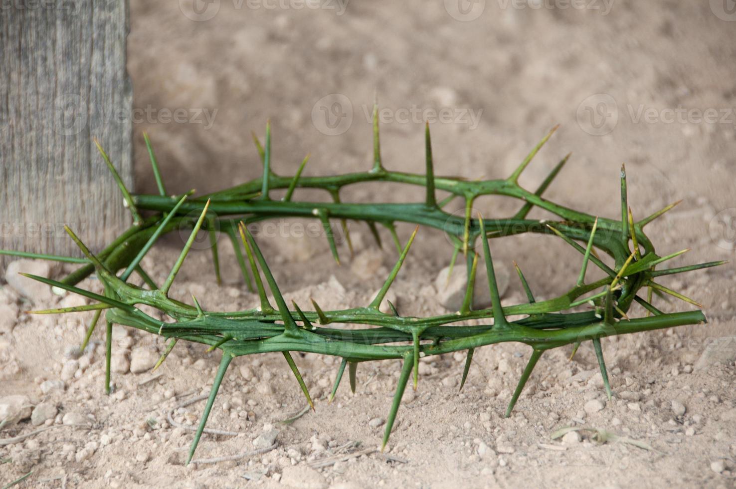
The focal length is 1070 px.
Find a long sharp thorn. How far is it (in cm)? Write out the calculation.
Location: (82, 292)
Edge pixels: (18, 273), (134, 309)
Apparent span = √((134 − 18)² + (309 − 273)²) = 121 px
True span ≈ 3.6 cm
Distance from the camera = focal length × true span ÷ apparent span = 1070 × 3.6 ÷ 121 = 31.8 cm
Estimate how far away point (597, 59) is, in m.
0.58
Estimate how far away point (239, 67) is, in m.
0.56
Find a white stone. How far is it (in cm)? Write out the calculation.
Location: (28, 283)
Edge pixels: (9, 263), (51, 298)
Apparent span = √((51 − 9)² + (298 − 263)²) = 55 px
True span ≈ 2.1 cm
Distance from the camera = focal length × true span ÷ apparent span = 1070 × 2.1 ÷ 55 = 40.9 cm
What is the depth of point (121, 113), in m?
0.43
